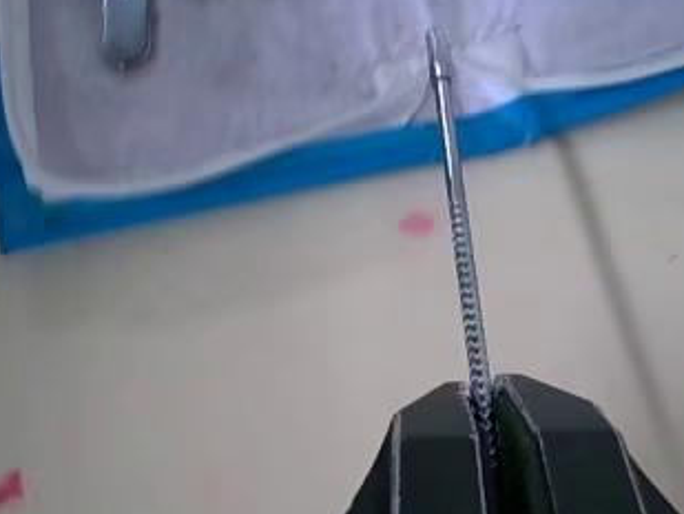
Could you tell me how far apart the spot at 293,289 and the spot at 627,38 really are? -> 78 millimetres
Would you say the spot at 463,21 lies more than 70 millimetres from where the camera is? Write 1 for yes and 0 for no. -> 1
How far does the spot at 512,191 sit from the spot at 463,21? -> 37 millimetres
Can you measure the spot at 399,76 to the spot at 428,448? -> 106 millimetres
Let me know whether the spot at 399,76 is farther from the camera than 250 millimetres. Write 1 for yes and 0 for no. -> 0
i need the depth for the spot at 627,38 -> 162 millimetres
I want to know how far the spot at 512,191 is from the camera. -> 156 millimetres
how much further back is the spot at 293,289 compared to the spot at 428,448 -> 81 millimetres
